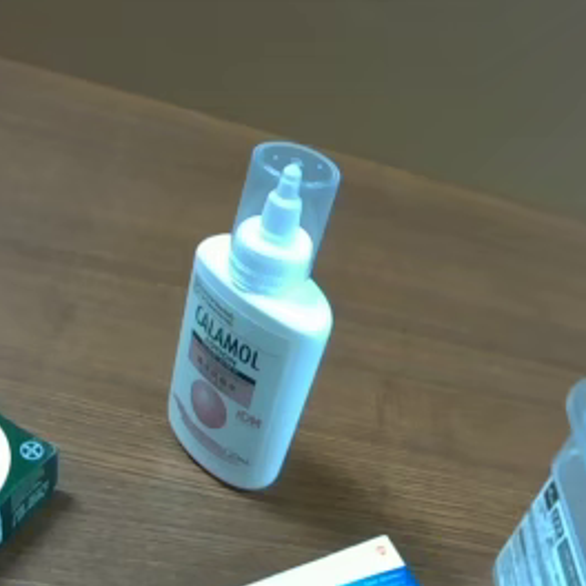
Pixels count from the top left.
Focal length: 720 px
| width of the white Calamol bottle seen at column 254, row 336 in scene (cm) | 6 |
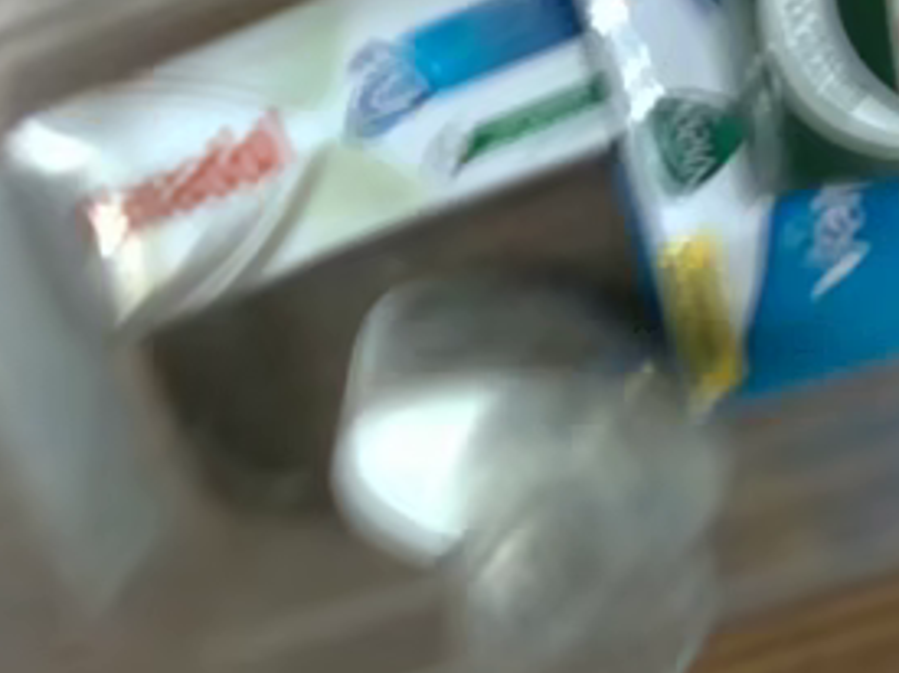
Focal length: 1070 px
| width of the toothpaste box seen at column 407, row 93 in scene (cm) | 5 |
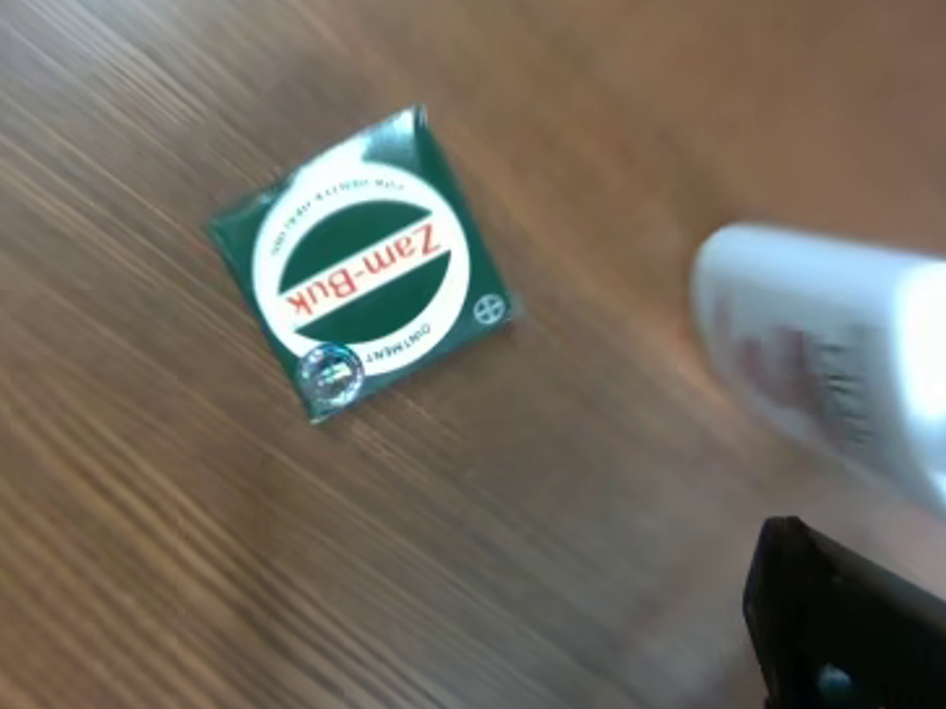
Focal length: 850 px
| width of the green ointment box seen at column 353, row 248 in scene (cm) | 6 |
